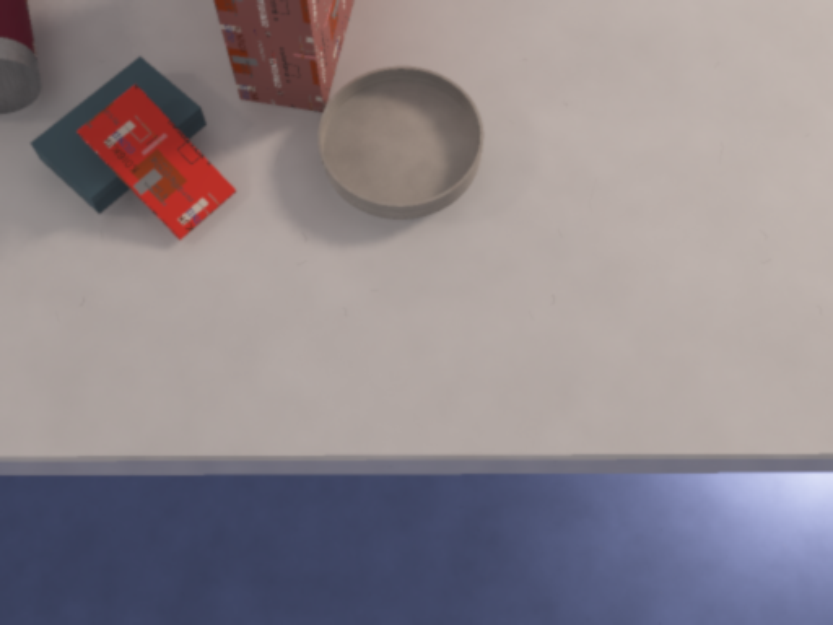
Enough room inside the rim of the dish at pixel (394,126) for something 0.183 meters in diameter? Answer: no
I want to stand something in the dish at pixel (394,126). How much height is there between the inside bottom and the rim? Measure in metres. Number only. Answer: 0.012
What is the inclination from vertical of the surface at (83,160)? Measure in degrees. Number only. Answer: 90
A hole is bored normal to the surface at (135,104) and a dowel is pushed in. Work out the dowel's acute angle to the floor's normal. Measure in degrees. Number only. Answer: 21
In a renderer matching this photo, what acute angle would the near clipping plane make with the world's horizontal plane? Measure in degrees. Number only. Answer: 24
